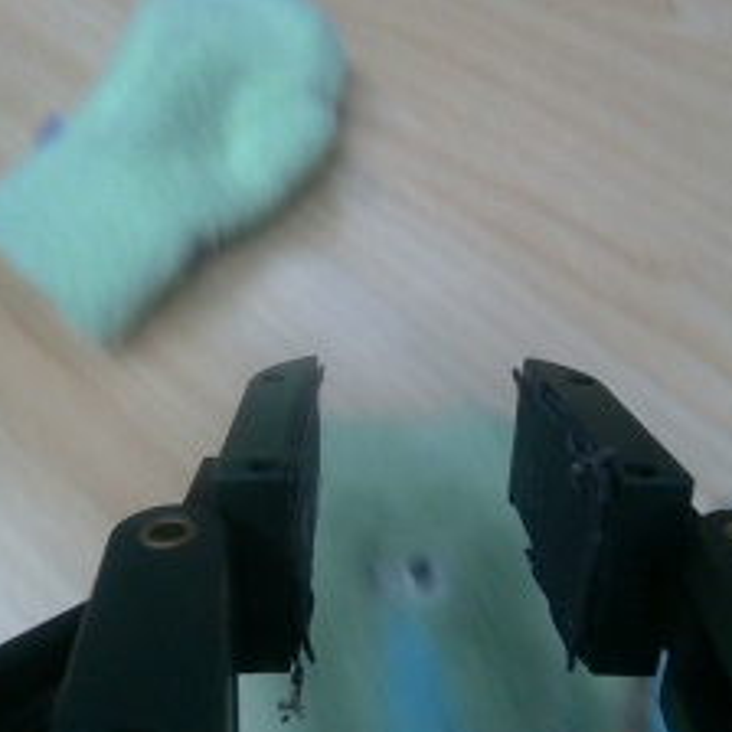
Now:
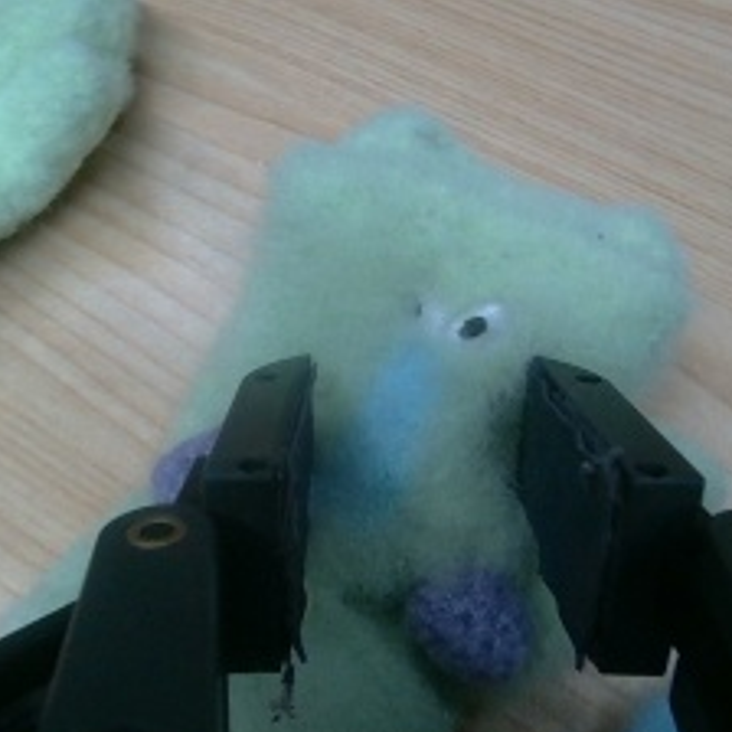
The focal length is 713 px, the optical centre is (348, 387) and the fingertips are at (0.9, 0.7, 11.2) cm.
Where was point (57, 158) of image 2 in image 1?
[291, 176]
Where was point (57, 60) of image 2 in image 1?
[296, 105]
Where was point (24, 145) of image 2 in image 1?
[267, 162]
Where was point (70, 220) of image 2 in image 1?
[291, 221]
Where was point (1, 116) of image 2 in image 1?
[253, 142]
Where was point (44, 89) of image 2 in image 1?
[282, 123]
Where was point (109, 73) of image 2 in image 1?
[326, 113]
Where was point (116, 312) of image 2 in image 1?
[320, 290]
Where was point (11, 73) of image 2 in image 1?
[261, 112]
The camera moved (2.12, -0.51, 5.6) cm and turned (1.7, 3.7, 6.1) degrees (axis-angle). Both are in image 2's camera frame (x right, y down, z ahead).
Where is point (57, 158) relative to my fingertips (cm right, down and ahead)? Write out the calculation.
Same point in image 1: (291, 176)
Lens distortion: small
With the camera's turn undone = (291, 176) rotated by (-1.7, -3.7, -6.1) degrees = (224, 207)
Disparity in x = 224 - 57 = 167 px
Pixels from centre = 224 - 348 = -124 px
Depth = (focal length * move right - pixels from centre * move ahead) / disparity = (713 * 2.12 - (-124) * 5.6) / 167 = (1511.56 - (-694.4)) / 167 = 2205.96 / 167 = 13.2 cm
Right of the camera = (x - centre x) * depth / focal length = (57 - 348) * 13.2 / 713 = -5.4 cm
Down from the camera = (y - centre y) * depth / focal length = (158 - 387) * 13.2 / 713 = -4.2 cm
From the fingertips = (right, down, depth) - fingertips = (-5.4, -4.2, 13.2) - (0.9, 0.7, 11.2) = (-6.3, -4.9, 2.0) cm
Between the fingers? no
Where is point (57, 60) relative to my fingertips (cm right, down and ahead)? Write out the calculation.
Same point in image 1: (296, 105)
Lens distortion: small
With the camera's turn undone = (296, 105) rotated by (-1.7, -3.7, -6.1) degrees = (222, 136)
Disparity in x = 222 - 57 = 165 px
Pixels from centre = 222 - 348 = -126 px
Depth = (focal length * move right - pixels from centre * move ahead) / disparity = (713 * 2.12 - (-126) * 5.6) / 165 = (1511.56 - (-705.6)) / 165 = 2217.16 / 165 = 13.4 cm
Right of the camera = (x - centre x) * depth / focal length = (57 - 348) * 13.4 / 713 = -5.5 cm
Down from the camera = (y - centre y) * depth / focal length = (60 - 387) * 13.4 / 713 = -6.1 cm
From the fingertips = (right, down, depth) - fingertips = (-5.5, -6.1, 13.4) - (0.9, 0.7, 11.2) = (-6.4, -6.8, 2.2) cm
Between the fingers? no
